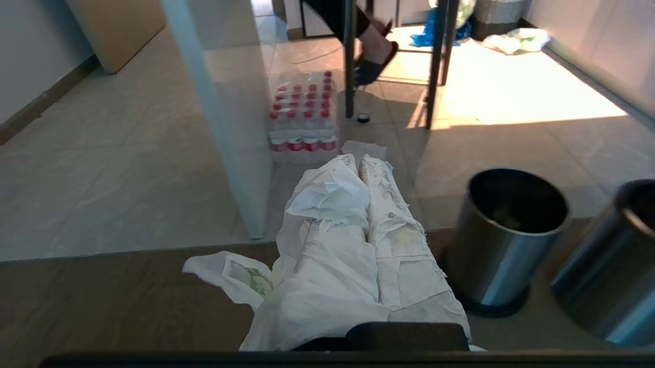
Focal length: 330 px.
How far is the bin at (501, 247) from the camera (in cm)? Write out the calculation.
True size ≈ 35.8 cm
Edge pixels: (480, 314), (527, 172)
Size in the image = √((527 − 480)² + (314 − 172)²) = 150 px
Distance from the camera = focal length × true size ÷ size in the image = 330 × 35.8 ÷ 150 = 78.8 cm
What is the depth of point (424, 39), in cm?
207.5
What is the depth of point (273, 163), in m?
1.264
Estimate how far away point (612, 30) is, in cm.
142.7
